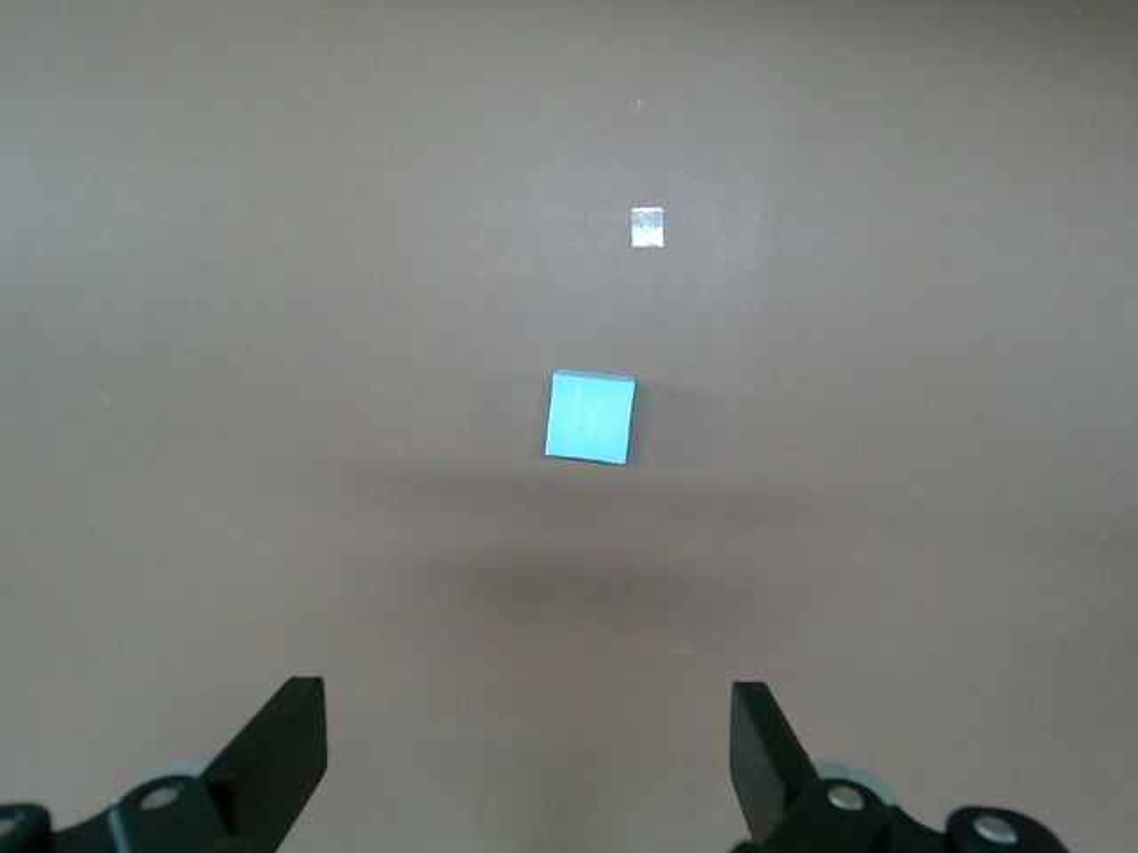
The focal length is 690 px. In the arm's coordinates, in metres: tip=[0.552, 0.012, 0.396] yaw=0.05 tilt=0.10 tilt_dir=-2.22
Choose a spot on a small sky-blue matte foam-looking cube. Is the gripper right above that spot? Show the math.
Small sky-blue matte foam-looking cube: pixel (591, 404)
Spot straight below the gripper: (592, 438)
Offset right in the picture ≈ -0.001 m
Offset up in the picture ≈ 0.025 m
Picture right, in the arm's axes = (cos(yaw), sin(yaw)) = (cos(0.05), sin(0.05)) = (0.999, 0.050)
Picture up, in the arm's axes = (-sin(yaw), cos(yaw)) = (-0.050, 0.999)
Move = offset right × picture right + offset up × picture up = -0.001 × (0.999, 0.050) + 0.025 × (-0.050, 0.999) = (-0.002, 0.025) m
Target = tip + move = (0.552, 0.012) + (-0.002, 0.025) = (0.550, 0.037) m
Distance to move = √((-0.002)² + 0.025²) = 0.025 m
Lined up (within 0.02 m)? 0.025 ≥ 0.02, so no
